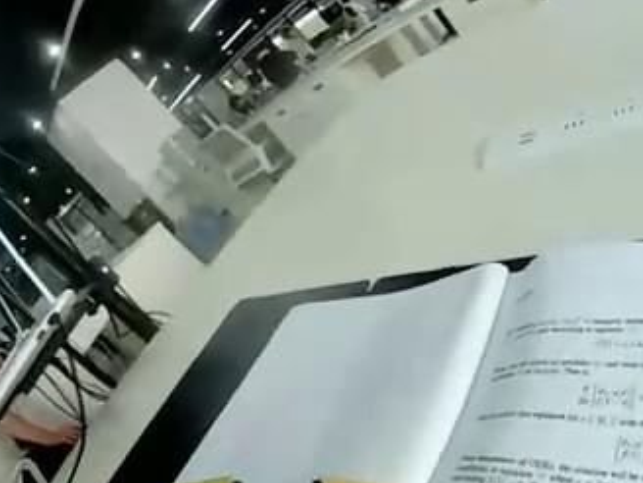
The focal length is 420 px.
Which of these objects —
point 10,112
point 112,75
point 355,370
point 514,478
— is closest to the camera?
point 514,478

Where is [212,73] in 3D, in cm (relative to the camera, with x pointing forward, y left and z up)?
(467.0, 125.2, 209.0)

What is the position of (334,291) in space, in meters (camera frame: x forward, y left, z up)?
(0.301, -0.009, -0.036)

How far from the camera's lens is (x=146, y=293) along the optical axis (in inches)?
68.99

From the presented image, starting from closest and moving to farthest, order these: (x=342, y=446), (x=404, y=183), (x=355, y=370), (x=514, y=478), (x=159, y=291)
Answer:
(x=514, y=478), (x=342, y=446), (x=355, y=370), (x=404, y=183), (x=159, y=291)

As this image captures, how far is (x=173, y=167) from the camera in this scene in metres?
3.812

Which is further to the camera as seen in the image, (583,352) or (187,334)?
(187,334)

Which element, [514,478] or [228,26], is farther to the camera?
[228,26]

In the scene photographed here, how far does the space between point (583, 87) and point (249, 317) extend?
0.365 m

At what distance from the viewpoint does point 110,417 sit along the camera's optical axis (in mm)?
409

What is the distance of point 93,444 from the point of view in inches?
14.97

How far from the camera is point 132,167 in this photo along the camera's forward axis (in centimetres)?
395.6

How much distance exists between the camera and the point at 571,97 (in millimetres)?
289

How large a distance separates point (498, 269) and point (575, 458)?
104 millimetres

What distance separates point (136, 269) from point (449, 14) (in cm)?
202.5

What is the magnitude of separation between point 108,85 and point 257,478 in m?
4.969

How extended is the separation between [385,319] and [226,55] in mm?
5111

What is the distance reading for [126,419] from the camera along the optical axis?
1.211 feet

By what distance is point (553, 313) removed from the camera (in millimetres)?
146

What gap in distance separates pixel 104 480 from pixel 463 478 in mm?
330

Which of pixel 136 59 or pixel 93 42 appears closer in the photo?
pixel 93 42

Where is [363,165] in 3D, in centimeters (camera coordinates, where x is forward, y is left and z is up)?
(49.2, -5.1, 9.1)

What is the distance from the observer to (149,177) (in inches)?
158.09
